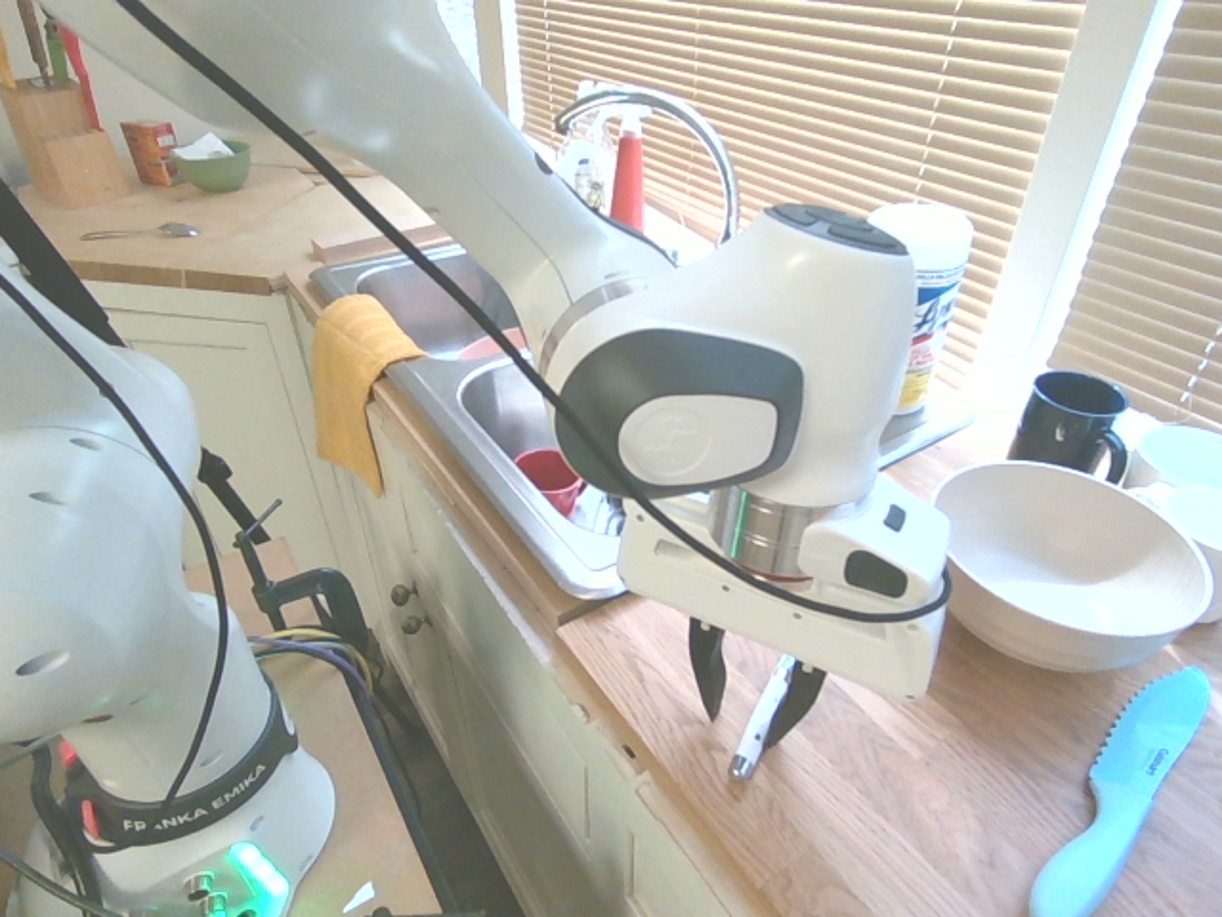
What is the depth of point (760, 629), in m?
0.45
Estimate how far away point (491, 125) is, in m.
0.35
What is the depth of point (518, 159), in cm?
36.8
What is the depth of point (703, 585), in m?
0.46
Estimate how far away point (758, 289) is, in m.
0.32
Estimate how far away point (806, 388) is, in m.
0.34
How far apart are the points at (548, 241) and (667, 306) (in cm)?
10.7
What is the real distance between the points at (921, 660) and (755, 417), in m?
0.18
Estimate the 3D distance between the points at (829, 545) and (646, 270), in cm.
16.3
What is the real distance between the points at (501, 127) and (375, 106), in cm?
7.6
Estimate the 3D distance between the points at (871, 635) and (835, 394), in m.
0.15
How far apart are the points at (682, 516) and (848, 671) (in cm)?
12.9
